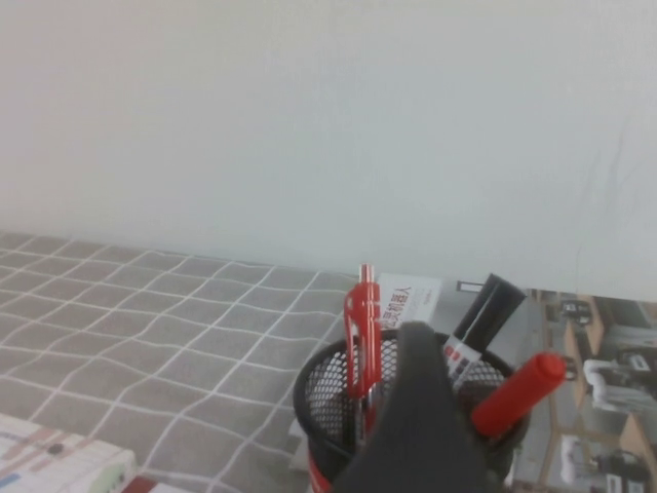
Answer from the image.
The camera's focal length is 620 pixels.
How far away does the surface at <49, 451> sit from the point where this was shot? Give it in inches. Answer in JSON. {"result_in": 13.6}
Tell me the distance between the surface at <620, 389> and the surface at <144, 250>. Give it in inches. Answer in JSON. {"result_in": 18.8}
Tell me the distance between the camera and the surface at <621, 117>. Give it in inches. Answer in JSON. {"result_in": 18.2}
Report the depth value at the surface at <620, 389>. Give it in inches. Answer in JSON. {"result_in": 14.4}
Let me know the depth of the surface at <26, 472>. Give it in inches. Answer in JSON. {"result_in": 13.0}
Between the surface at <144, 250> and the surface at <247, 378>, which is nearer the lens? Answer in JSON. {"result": "surface at <247, 378>"}
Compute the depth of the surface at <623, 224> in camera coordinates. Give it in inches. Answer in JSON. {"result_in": 19.3}
